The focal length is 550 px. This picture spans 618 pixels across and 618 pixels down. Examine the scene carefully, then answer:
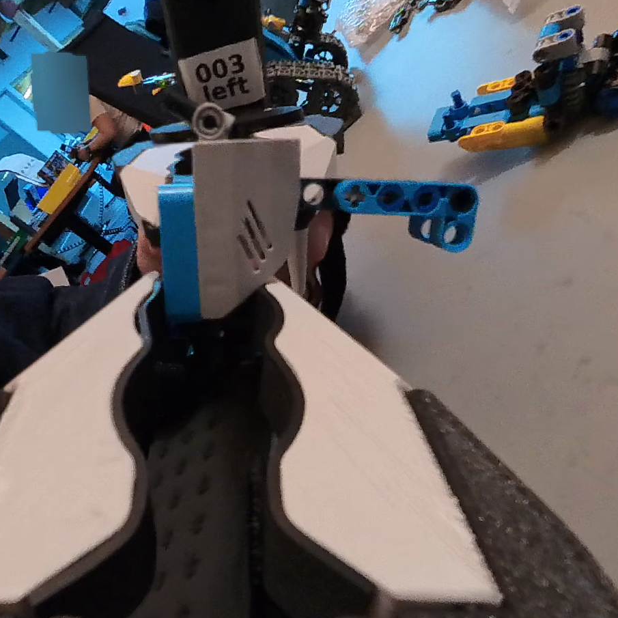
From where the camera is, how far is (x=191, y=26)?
257 mm

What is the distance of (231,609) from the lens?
0.216 metres

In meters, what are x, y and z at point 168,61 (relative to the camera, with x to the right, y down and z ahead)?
(-0.390, -0.652, 1.441)

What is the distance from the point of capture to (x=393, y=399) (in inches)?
3.75

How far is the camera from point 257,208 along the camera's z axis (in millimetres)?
123

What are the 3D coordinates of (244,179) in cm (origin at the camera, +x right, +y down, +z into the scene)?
(-1.5, -2.8, 11.9)

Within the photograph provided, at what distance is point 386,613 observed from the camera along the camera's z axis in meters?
0.063

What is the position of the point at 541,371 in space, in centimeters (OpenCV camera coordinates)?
(7.8, 2.3, 21.2)

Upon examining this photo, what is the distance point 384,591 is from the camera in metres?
0.065

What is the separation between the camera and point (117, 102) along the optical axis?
1167 mm

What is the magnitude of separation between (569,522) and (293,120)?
185 millimetres

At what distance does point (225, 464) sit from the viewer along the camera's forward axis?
27.2 cm

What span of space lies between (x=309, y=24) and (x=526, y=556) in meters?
0.521

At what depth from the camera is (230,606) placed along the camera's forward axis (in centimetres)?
21.7
